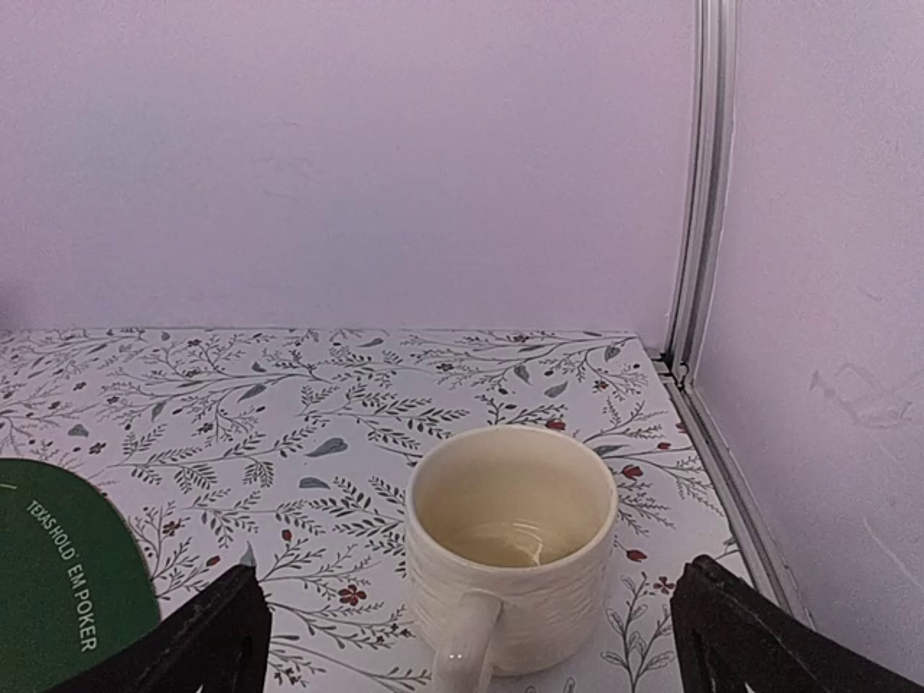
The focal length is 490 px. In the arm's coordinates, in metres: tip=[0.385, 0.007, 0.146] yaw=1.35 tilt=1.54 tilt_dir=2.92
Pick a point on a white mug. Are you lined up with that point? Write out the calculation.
White mug: at (511, 504)
Spot straight below the gripper: below the picture
Error right in the picture ≈ 0.022 m
Error up in the picture ≈ 0.114 m
Picture right, in the arm's axes = (cos(yaw), sin(yaw)) = (cos(1.35), sin(1.35)) = (0.219, 0.976)
Picture up, in the arm's axes = (-sin(yaw), cos(yaw)) = (-0.976, 0.219)
Move = error right × picture right + error up × picture up = 0.022 × (0.219, 0.976) + 0.114 × (-0.976, 0.219) = (-0.106, 0.046) m
Goal = tip + move = (0.385, 0.007) + (-0.106, 0.046) = (0.279, 0.053) m
Length of the move = √((-0.106)² + 0.046²) = 0.116 m
Lined up (within 0.02 m)? 0.116 ≥ 0.02, so no
